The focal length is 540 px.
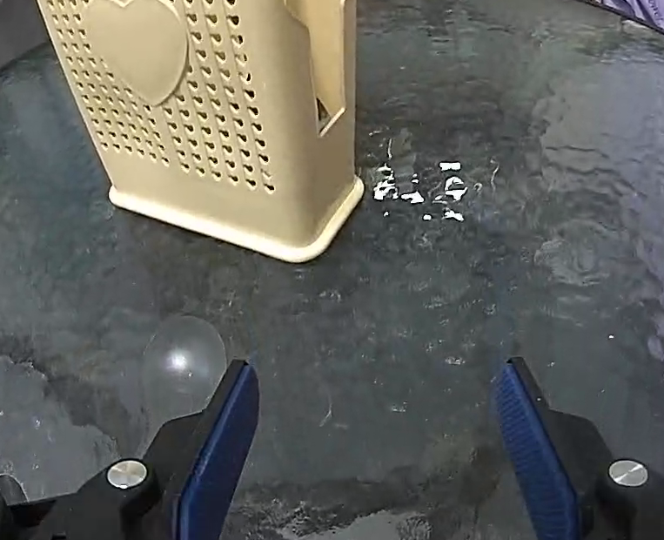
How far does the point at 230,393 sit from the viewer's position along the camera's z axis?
10.6cm

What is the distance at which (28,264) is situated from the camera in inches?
9.91

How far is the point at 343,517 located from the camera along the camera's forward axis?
0.16m

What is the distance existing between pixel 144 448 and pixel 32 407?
5.8cm

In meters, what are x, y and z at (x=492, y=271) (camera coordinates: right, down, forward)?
(0.069, 0.001, 0.223)

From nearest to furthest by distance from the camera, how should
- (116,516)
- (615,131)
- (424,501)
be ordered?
(116,516)
(424,501)
(615,131)

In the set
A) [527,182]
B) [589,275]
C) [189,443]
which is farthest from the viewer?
[527,182]

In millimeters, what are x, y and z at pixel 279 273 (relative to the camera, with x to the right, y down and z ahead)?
(-23, 2, 233)

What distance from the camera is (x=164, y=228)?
0.26 metres

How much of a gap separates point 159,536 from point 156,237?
20.5 centimetres

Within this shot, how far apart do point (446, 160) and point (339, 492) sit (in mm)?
185

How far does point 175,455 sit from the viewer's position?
87mm

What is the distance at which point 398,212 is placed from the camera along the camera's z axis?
254mm

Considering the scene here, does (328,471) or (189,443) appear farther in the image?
(328,471)

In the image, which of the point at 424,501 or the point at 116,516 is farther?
the point at 424,501

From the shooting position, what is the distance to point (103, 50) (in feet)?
0.64

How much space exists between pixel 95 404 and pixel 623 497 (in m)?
0.19

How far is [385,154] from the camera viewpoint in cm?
28.8

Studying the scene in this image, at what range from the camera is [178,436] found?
93 millimetres

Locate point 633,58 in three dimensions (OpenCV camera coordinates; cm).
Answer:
(24.6, -17.1, 36.3)

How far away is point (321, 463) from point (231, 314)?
0.250ft

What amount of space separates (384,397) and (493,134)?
181 millimetres

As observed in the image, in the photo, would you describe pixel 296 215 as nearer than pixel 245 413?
No
